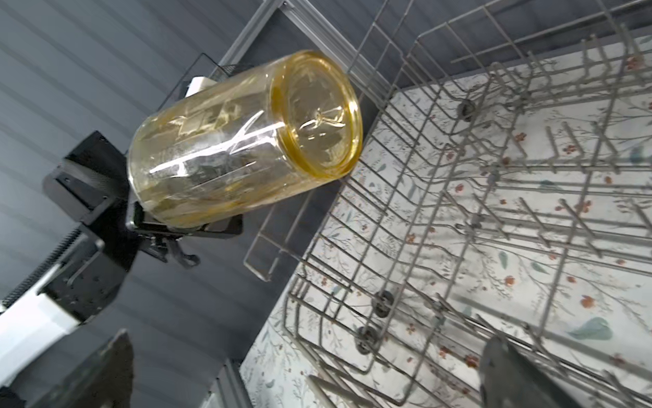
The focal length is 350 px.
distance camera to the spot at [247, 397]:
716 mm
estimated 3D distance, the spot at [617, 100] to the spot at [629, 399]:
311 mm
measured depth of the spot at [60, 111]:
630 mm
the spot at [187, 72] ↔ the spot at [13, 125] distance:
327 mm
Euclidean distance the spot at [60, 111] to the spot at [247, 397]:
627 mm
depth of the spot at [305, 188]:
165 mm
